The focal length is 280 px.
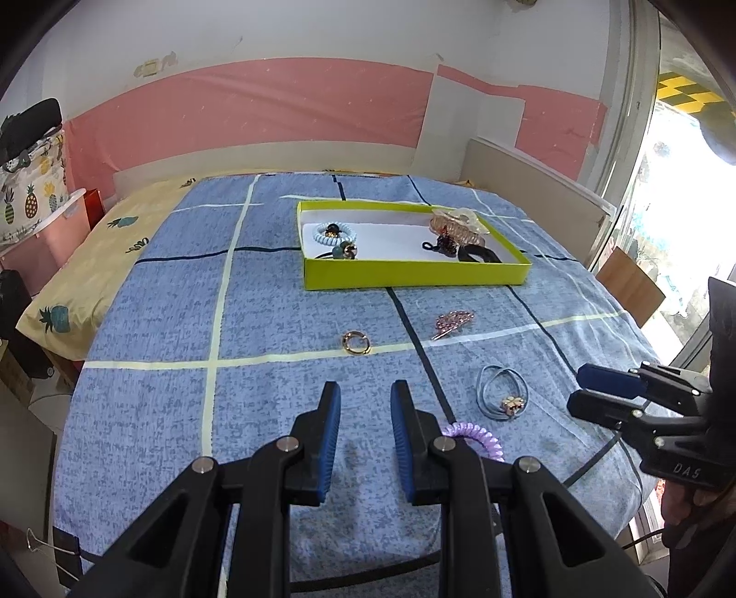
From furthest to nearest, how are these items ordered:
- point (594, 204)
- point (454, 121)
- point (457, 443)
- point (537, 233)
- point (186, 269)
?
point (454, 121) → point (594, 204) → point (537, 233) → point (186, 269) → point (457, 443)

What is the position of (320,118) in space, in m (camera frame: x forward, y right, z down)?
(1.140, -0.214, -0.974)

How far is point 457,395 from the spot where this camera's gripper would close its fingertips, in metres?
0.10

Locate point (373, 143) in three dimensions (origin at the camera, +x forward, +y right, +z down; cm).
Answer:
(128.6, 4.8, -90.3)

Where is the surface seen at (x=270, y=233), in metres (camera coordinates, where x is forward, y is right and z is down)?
(0.331, -0.117, -0.103)

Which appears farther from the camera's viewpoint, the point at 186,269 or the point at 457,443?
the point at 186,269

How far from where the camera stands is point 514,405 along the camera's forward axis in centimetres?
17.7

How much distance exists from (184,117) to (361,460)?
1.60 meters

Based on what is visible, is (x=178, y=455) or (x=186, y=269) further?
(x=186, y=269)

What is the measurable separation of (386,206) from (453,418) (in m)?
0.30

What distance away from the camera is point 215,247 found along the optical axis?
0.979 ft

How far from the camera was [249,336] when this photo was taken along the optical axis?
8.37 inches

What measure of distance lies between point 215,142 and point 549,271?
1.49m

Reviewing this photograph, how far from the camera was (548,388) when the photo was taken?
21.0 centimetres

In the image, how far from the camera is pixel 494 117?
3.673ft

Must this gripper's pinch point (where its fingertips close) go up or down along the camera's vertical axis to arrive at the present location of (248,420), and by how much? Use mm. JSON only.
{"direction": "down", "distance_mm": 32}

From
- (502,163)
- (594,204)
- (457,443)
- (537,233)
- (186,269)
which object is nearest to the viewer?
(457,443)

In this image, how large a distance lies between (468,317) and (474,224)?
181 mm

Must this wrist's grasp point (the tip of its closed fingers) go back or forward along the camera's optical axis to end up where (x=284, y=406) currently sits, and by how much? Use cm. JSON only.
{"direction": "forward", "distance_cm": 4.3}

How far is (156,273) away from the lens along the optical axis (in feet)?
0.81

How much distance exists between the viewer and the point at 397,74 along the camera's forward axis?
102.5cm

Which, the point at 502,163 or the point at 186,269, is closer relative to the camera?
the point at 186,269

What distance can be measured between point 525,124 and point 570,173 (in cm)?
37.6

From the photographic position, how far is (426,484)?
2.54 inches

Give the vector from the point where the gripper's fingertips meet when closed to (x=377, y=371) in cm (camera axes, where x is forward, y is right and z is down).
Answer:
(7.4, 1.0, 0.6)

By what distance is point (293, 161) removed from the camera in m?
1.27

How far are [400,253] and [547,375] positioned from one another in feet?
0.71
